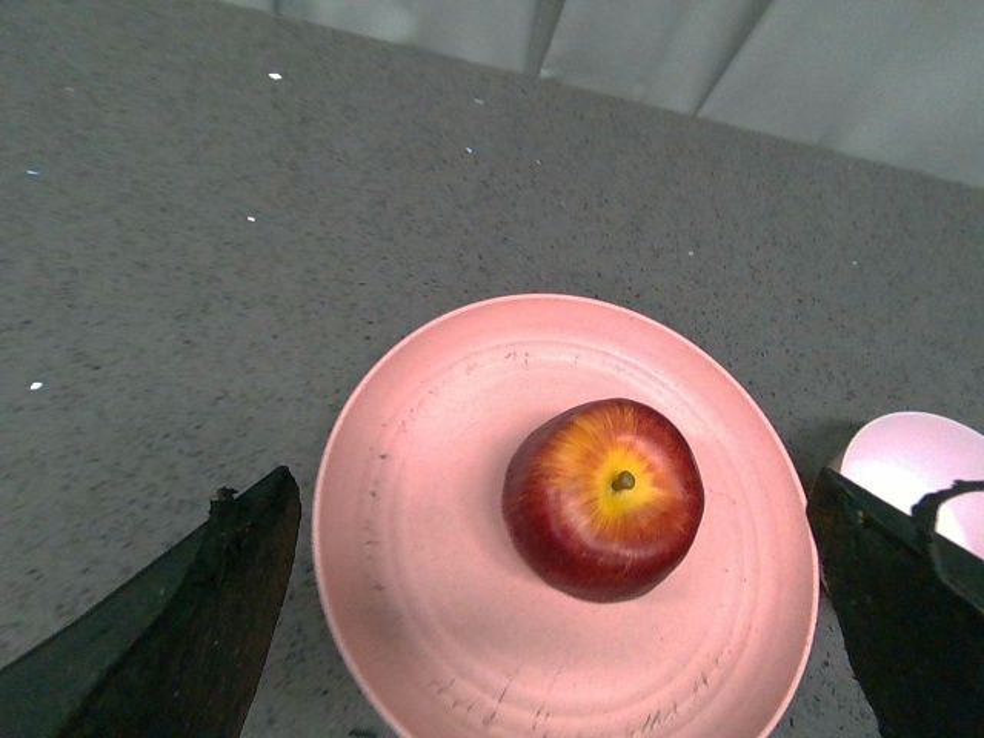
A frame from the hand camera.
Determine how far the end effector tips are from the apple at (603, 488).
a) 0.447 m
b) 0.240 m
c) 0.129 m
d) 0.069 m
c) 0.129 m

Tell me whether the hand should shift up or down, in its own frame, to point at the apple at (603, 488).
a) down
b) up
a) down

